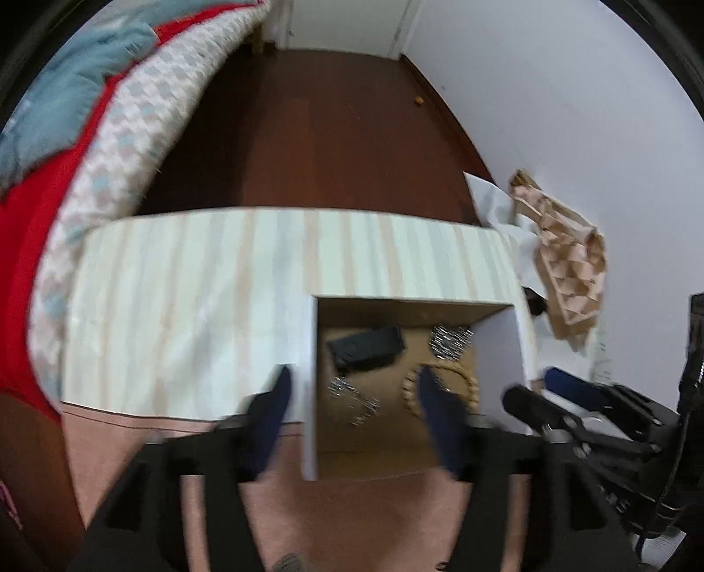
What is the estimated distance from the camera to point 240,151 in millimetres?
856

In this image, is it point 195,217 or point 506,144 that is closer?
point 195,217

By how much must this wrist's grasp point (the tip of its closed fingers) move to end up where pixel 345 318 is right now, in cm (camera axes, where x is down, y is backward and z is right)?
(-1.9, -8.7, -0.7)

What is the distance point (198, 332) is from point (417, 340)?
0.681ft

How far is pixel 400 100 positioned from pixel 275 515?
5.607 feet

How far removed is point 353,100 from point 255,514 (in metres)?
1.538

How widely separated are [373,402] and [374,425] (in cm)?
2.1

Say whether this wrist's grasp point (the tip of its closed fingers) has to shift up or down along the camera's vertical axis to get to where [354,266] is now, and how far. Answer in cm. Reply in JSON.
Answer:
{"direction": "up", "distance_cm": 6.7}

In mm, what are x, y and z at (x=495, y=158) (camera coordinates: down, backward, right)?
(-612, -947, 614)

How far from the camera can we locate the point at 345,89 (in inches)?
45.38

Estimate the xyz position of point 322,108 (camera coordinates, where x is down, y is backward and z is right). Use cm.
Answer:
(-90.4, -104.5, -15.3)

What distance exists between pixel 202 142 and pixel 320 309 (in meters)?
1.085

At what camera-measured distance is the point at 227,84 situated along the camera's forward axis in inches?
39.85

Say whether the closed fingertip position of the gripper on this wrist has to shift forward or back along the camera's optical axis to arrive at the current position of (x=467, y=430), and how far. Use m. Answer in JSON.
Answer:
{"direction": "back", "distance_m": 0.054}

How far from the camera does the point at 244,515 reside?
4.5cm

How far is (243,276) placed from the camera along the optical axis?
24.1cm

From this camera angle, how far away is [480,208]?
2.434 ft

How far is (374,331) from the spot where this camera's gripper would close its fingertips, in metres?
0.068

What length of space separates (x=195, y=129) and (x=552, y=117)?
141.7cm

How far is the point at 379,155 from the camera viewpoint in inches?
39.03

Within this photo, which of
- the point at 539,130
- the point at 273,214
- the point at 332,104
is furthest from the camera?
the point at 332,104

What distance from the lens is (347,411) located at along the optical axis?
222 millimetres

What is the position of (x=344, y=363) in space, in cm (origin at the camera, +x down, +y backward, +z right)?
(4.5, -18.5, -0.7)

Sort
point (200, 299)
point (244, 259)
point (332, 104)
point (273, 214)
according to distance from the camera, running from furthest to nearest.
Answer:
point (332, 104) > point (273, 214) > point (244, 259) > point (200, 299)

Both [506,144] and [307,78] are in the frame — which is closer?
[506,144]

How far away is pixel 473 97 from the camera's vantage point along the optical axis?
95.8cm

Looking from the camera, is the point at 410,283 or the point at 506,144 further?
the point at 506,144
